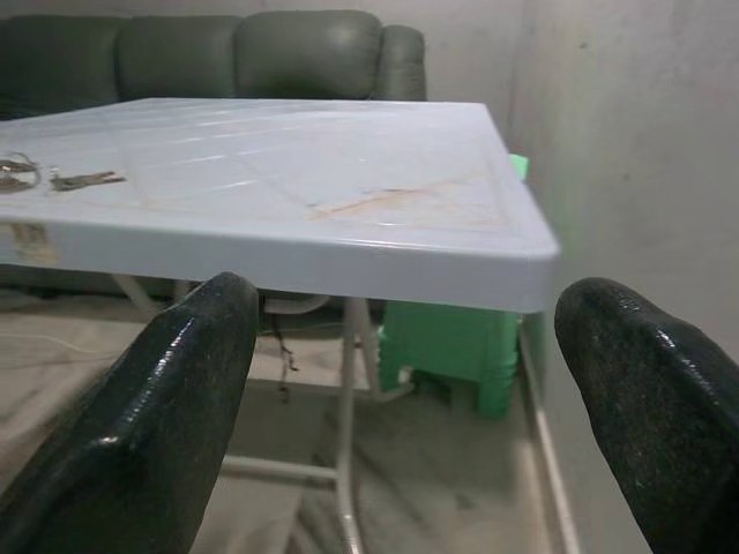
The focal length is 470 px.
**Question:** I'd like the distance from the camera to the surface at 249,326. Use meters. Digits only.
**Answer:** 0.098

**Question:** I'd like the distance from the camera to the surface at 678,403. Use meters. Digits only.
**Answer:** 0.064

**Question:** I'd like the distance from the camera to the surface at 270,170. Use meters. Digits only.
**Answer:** 0.477

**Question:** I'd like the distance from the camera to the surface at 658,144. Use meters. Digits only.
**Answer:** 0.605

